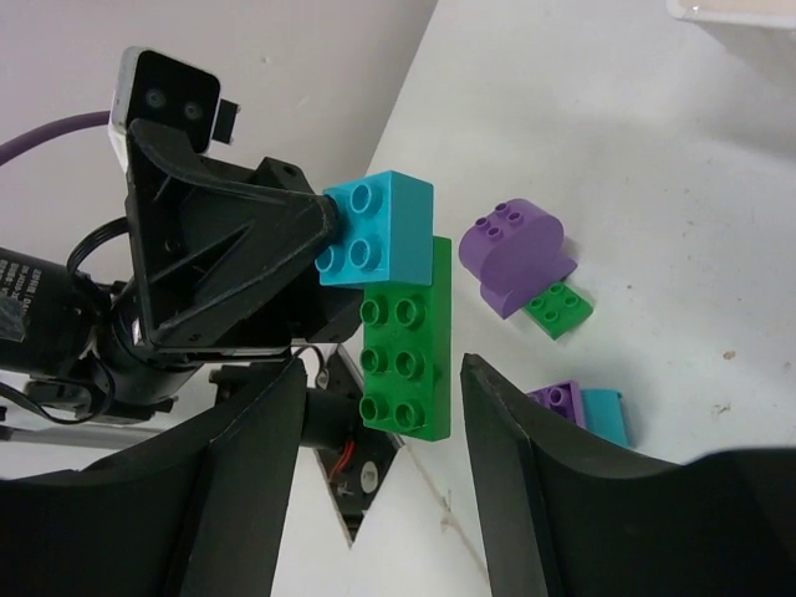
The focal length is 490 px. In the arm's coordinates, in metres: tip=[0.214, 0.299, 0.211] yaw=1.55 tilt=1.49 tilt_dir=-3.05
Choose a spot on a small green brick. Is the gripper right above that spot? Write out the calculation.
Small green brick: pixel (404, 360)
Spot straight below the gripper: (405, 371)
Gap right in the picture ≈ -0.001 m
Gap up in the picture ≈ 0.004 m
Picture right, in the arm's axes = (cos(yaw), sin(yaw)) = (cos(1.55), sin(1.55)) = (0.021, 1.000)
Picture up, in the arm's axes = (-sin(yaw), cos(yaw)) = (-1.000, 0.021)
Move = gap right * picture right + gap up * picture up = -0.001 * (0.021, 1.000) + 0.004 * (-1.000, 0.021) = (-0.004, -0.001) m
New position = tip + move = (0.214, 0.299) + (-0.004, -0.001) = (0.210, 0.298) m
Length of the move = sqrt((-0.004)^2 + (-0.001)^2) = 0.004 m
Lined up (within 0.02 m)? 0.004 < 0.02, so yes
